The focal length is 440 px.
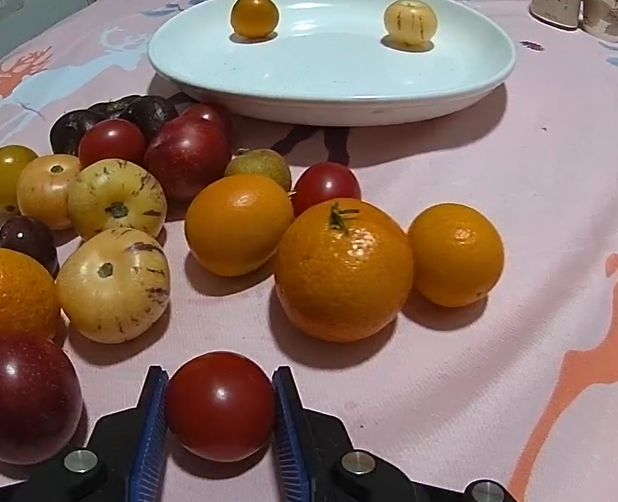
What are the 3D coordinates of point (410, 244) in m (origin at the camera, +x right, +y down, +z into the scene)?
(0.034, -0.002, 0.142)

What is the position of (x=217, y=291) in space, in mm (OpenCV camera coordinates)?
(-34, 15, 161)

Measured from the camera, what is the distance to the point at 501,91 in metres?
0.274

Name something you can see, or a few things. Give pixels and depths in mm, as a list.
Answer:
- white plate [331,99]: 192 mm

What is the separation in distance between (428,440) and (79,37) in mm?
488

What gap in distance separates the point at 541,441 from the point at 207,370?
0.106 m

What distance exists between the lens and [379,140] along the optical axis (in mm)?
228

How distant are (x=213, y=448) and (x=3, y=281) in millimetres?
87

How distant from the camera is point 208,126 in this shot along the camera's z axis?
0.610 feet

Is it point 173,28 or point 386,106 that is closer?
point 386,106

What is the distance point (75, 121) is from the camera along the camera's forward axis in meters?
0.199

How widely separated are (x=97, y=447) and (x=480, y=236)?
0.414ft

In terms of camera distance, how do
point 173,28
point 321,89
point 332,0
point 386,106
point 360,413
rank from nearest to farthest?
point 360,413 → point 386,106 → point 321,89 → point 173,28 → point 332,0

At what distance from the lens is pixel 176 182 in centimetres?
17.8

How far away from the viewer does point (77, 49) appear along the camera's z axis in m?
0.354

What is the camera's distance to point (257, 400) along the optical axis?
0.341 feet

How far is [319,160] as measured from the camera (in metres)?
0.221
